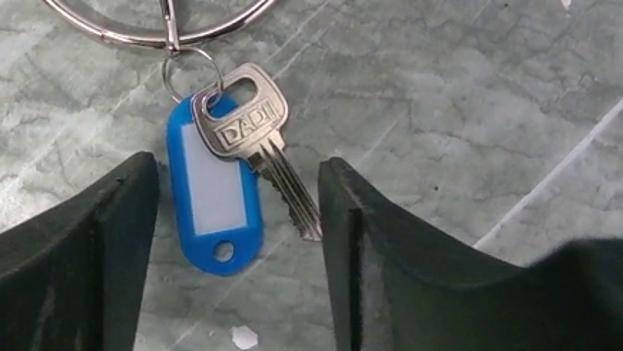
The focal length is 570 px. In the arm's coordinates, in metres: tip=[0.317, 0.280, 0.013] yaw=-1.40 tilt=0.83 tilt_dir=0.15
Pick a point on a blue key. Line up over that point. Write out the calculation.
Blue key: pixel (215, 192)
Where the gripper would land: (248, 160)
Error right in the picture ~ -0.009 m
Error up in the picture ~ -0.009 m
Picture right, in the arm's axes = (cos(yaw), sin(yaw)) = (cos(-1.40), sin(-1.40)) = (0.170, -0.985)
Picture up, in the arm's axes = (-sin(yaw), cos(yaw)) = (0.985, 0.170)
Move = error right * picture right + error up * picture up = -0.009 * (0.170, -0.985) + (-0.009) * (0.985, 0.170) = (-0.010, 0.007) m
New position = tip + move = (0.317, 0.280) + (-0.010, 0.007) = (0.307, 0.287) m
Length of the move = sqrt((-0.010)**2 + 0.007**2) = 0.012 m
Lined up to begin with (within 0.02 m)? 0.012 < 0.02, so yes
